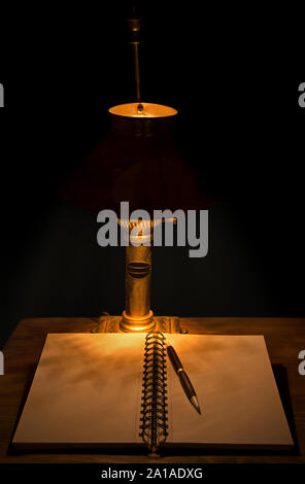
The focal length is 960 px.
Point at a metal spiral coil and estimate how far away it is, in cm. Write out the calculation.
Position in the image: (154, 392)
Opposite edges: (153, 451), (155, 332)
Apparent size = sqrt((155 - 153)**2 + (451 - 332)**2) = 119 px
Actual size ~ 16.5 cm
Depth = focal length * actual size / apparent size = 960 * 16.5 / 119 = 133.1 cm
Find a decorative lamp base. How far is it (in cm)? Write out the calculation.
Position in the image: (122, 327)
Opposite edges: (93, 330), (187, 332)
Apparent size = sqrt((187 - 93)**2 + (332 - 330)**2) = 94 px
Actual size ~ 15.3 cm
Depth = focal length * actual size / apparent size = 960 * 15.3 / 94 = 156.3 cm
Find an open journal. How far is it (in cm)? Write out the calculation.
Position in the image: (153, 393)
Opposite edges: (29, 393), (278, 395)
Apparent size = sqrt((278 - 29)**2 + (395 - 393)**2) = 249 px
Actual size ~ 34.7 cm
Depth = focal length * actual size / apparent size = 960 * 34.7 / 249 = 133.8 cm
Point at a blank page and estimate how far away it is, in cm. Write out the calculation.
Position in the image: (85, 391)
Opposite edges: (18, 446), (143, 342)
Apparent size = sqrt((143 - 18)**2 + (446 - 342)**2) = 163 px
Actual size ~ 22.8 cm
Depth = focal length * actual size / apparent size = 960 * 22.8 / 163 = 134.3 cm
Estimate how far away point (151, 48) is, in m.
1.579
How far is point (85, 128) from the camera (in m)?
1.627
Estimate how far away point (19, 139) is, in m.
1.635
